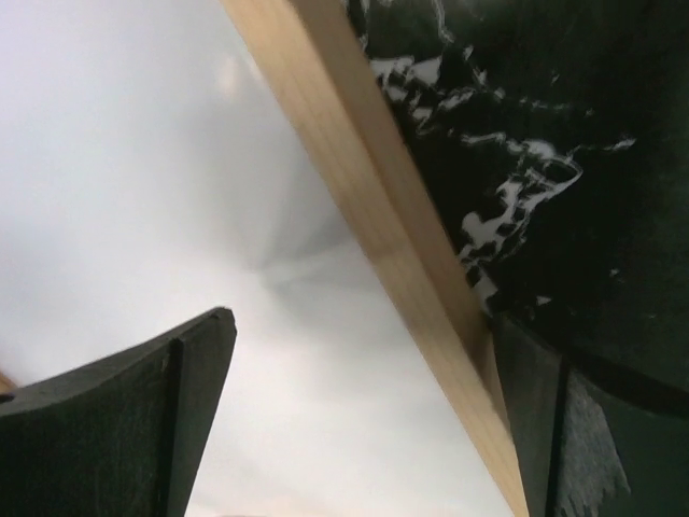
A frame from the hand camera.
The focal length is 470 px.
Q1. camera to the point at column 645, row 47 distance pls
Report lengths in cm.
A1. 9.1

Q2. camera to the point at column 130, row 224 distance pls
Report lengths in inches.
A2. 7.5

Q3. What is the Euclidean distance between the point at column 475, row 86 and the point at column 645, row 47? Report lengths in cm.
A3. 3.6

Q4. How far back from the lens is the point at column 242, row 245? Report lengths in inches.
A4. 6.8

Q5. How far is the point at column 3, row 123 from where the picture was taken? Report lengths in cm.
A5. 18.3

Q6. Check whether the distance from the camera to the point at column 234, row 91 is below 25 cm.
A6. yes

